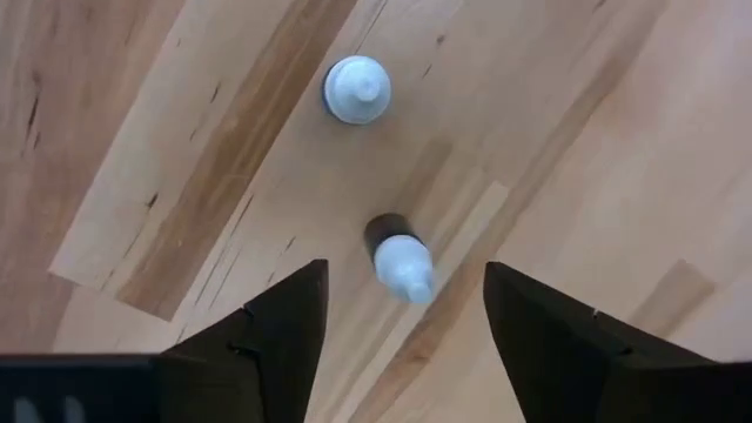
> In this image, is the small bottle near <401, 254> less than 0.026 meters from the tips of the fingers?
Yep
